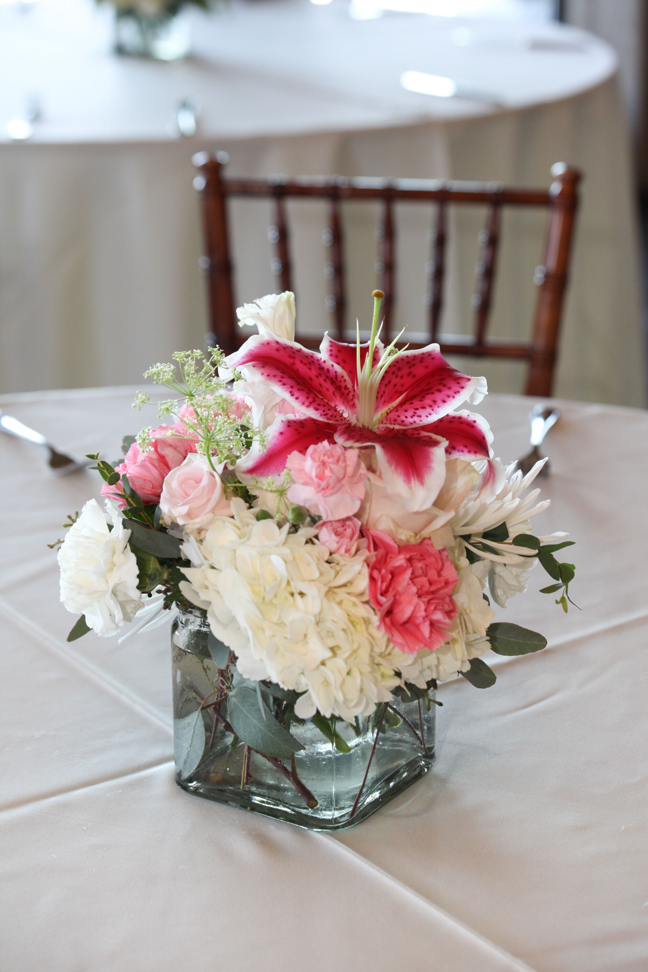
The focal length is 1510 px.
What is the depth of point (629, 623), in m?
1.022
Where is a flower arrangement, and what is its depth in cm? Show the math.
Pixel: (314, 539)
Edge pixels: (65, 539), (566, 543)
Size in the image = sqrt((566 - 65)^2 + (543 - 539)^2) = 501 px
Physical size ≈ 25.1 cm
Depth = focal length * physical size / size in the image = 1510 * 25.1 / 501 = 75.7 cm
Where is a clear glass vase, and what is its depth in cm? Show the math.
Pixel: (311, 766)
Edge pixels: (173, 711), (410, 783)
Size in the image = sqrt((410 - 173)^2 + (783 - 711)^2) = 248 px
Physical size ≈ 13.2 cm
Depth = focal length * physical size / size in the image = 1510 * 13.2 / 248 = 80.4 cm
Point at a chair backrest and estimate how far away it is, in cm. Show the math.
Pixel: (386, 243)
Edge pixels: (205, 223), (566, 278)
Size in the image = sqrt((566 - 205)^2 + (278 - 223)^2) = 365 px
Physical size ≈ 39.6 cm
Depth = focal length * physical size / size in the image = 1510 * 39.6 / 365 = 163.8 cm
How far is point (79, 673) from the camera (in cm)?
95.6
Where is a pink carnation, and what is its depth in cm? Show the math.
Pixel: (411, 591)
Edge pixels: (380, 530), (432, 650)
Size in the image = sqrt((432 - 380)^2 + (650 - 530)^2) = 131 px
Physical size ≈ 6.4 cm
Depth = focal length * physical size / size in the image = 1510 * 6.4 / 131 = 73.8 cm
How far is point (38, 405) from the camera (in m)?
1.428
